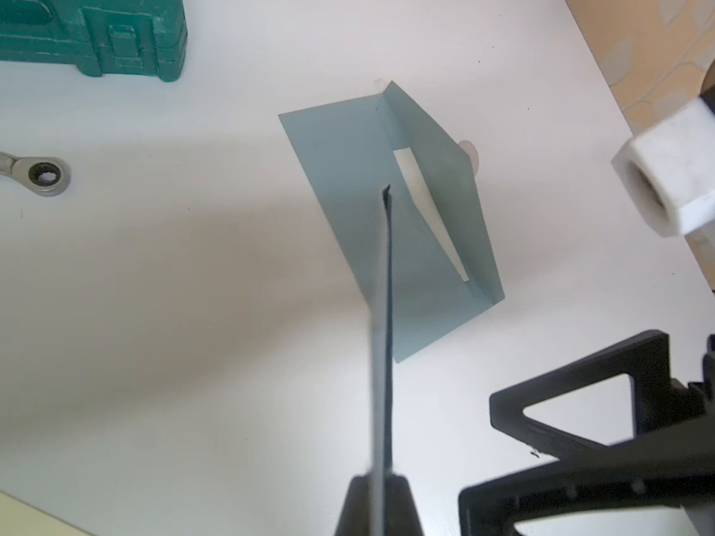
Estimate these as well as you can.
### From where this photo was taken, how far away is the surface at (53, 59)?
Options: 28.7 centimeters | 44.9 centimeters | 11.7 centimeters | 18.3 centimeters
28.7 centimeters

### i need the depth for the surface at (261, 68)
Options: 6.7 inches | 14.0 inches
14.0 inches

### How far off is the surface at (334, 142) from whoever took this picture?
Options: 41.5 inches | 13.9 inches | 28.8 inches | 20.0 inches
13.9 inches

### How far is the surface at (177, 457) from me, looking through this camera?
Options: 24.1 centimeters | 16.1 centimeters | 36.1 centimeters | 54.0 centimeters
24.1 centimeters

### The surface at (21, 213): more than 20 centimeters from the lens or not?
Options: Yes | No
Yes

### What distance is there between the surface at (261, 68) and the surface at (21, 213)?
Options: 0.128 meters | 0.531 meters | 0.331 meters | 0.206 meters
0.206 meters

